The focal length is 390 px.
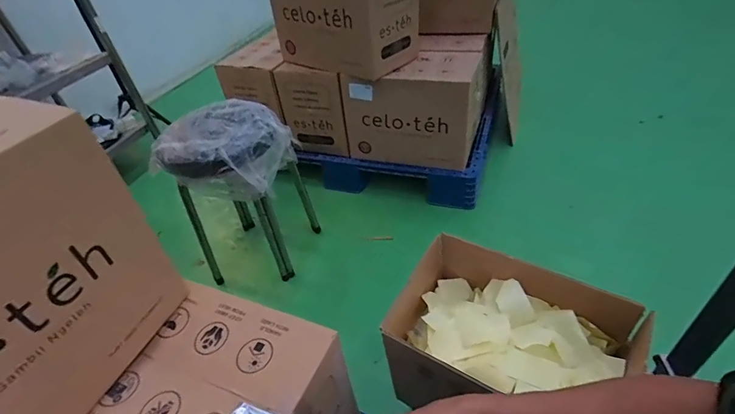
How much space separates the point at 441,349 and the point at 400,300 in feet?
0.428

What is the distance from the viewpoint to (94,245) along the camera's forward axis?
49.6cm

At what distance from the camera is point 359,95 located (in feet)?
4.443

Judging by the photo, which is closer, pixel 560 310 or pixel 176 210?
pixel 560 310

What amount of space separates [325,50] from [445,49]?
45.1 cm

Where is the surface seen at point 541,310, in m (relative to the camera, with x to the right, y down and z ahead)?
(0.326, 0.194, 0.728)

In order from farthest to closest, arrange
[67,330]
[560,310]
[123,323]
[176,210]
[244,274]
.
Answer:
[176,210]
[244,274]
[560,310]
[123,323]
[67,330]

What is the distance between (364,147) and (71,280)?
1123 mm

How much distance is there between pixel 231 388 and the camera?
20.84 inches

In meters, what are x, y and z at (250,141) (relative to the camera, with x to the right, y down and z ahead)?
(-0.296, -0.165, 0.983)

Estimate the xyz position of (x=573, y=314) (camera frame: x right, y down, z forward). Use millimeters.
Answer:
(366, 191, 691)

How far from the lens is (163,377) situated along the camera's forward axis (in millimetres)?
557

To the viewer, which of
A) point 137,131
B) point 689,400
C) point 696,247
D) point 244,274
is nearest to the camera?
point 689,400

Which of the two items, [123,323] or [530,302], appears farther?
[530,302]

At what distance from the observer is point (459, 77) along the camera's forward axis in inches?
50.44

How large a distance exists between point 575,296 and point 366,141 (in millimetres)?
959

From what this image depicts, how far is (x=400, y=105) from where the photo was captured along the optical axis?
1320mm

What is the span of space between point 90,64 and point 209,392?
171.3 centimetres

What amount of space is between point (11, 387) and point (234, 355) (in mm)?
243

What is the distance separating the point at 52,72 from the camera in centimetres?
150.8

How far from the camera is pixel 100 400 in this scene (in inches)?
21.32

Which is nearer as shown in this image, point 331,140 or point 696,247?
point 696,247

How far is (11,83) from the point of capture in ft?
4.552
